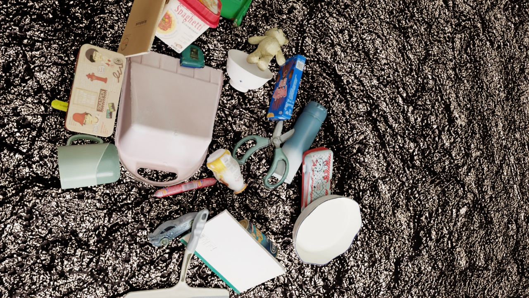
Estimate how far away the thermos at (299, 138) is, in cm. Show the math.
Edge pixels: (319, 103), (279, 178)
Physical size across the line of sight ≈ 21.8 cm
Size in the image = sqrt((319 - 279)^2 + (178 - 103)^2) = 85 px
Focal length ≈ 380 px
Distance from the camera = focal length * physical size / size in the image = 380 * 21.8 / 85 = 97.5 cm
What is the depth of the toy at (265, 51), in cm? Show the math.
Edge pixels: (266, 31), (266, 68)
Physical size across the line of sight ≈ 9.0 cm
Size in the image = 68 - 31 = 37 px
Distance from the camera = focal length * physical size / size in the image = 380 * 9.0 / 37 = 92.4 cm
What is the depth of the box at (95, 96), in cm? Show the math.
Edge pixels: (103, 48), (87, 134)
Physical size across the line of sight ≈ 17.3 cm
Size in the image = sqrt((103 - 87)^2 + (134 - 48)^2) = 87 px
Distance from the camera = focal length * physical size / size in the image = 380 * 17.3 / 87 = 75.6 cm
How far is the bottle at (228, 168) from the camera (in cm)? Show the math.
Edge pixels: (213, 152), (242, 191)
Physical size across the line of sight ≈ 11.3 cm
Size in the image = sqrt((242 - 213)^2 + (191 - 152)^2) = 49 px
Distance from the camera = focal length * physical size / size in the image = 380 * 11.3 / 49 = 87.6 cm
